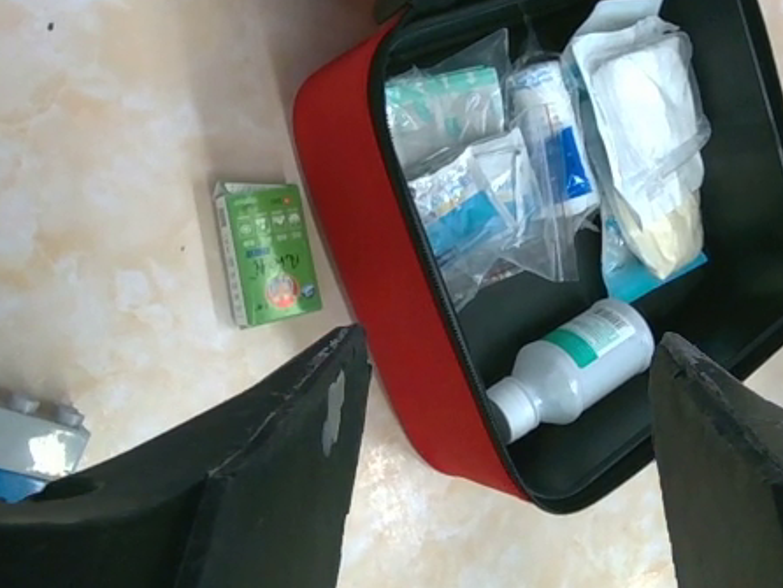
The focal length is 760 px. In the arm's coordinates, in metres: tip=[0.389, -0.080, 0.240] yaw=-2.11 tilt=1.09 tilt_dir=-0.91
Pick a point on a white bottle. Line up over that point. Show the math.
White bottle: at (596, 351)
Where the gripper would land: (214, 342)
Gap right in the picture: about 0.181 m
Gap up in the picture: about -0.005 m
Picture right, in the arm's axes = (cos(yaw), sin(yaw)) = (cos(-2.11), sin(-2.11)) = (-0.513, -0.858)
Picture up, in the arm's axes = (-sin(yaw), cos(yaw)) = (0.858, -0.513)
Move = gap right * picture right + gap up * picture up = 0.181 * (-0.513, -0.858) + (-0.005) * (0.858, -0.513) = (-0.097, -0.153) m
Target = tip + move = (0.389, -0.080) + (-0.097, -0.153) = (0.292, -0.233) m
Length of the move = sqrt((-0.097)^2 + (-0.153)^2) = 0.181 m
Lined up before the move (within 0.02 m)? 0.181 >= 0.02, so no
